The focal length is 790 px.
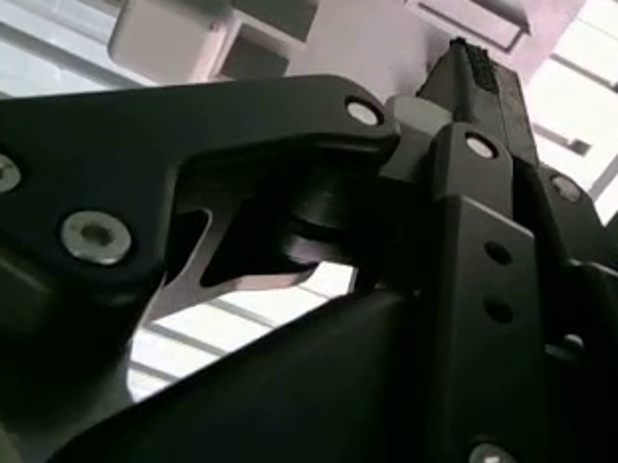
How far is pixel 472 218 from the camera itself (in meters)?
0.097

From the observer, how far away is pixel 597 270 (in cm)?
9.8

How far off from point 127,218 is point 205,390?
0.021 metres

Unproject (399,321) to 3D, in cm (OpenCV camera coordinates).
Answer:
(1.0, 1.0, 8.7)

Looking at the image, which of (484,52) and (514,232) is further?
(484,52)

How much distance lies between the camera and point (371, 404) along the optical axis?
0.076 m

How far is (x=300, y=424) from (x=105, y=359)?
21 millimetres

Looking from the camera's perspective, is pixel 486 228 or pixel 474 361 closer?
pixel 474 361

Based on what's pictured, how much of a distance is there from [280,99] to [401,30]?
0.872 ft

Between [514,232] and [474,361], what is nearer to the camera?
[474,361]

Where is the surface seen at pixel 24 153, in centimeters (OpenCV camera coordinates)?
(-2.9, -0.8, 8.4)

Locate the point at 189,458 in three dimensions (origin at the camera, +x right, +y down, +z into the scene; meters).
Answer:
(-0.009, 0.017, 0.065)

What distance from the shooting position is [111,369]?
0.082m

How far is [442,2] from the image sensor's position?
0.338 meters

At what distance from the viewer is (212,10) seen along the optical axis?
0.740ft

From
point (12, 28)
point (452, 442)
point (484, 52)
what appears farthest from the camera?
point (12, 28)

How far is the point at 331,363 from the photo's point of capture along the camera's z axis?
7.8 centimetres

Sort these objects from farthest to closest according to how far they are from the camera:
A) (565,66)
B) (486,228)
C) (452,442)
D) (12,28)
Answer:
(12,28)
(565,66)
(486,228)
(452,442)

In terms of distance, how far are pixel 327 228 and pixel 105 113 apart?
0.116 feet

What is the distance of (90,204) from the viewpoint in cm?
8.2

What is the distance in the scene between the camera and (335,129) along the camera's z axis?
4.29 inches

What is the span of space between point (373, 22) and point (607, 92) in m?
0.123

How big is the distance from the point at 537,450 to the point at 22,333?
0.048m
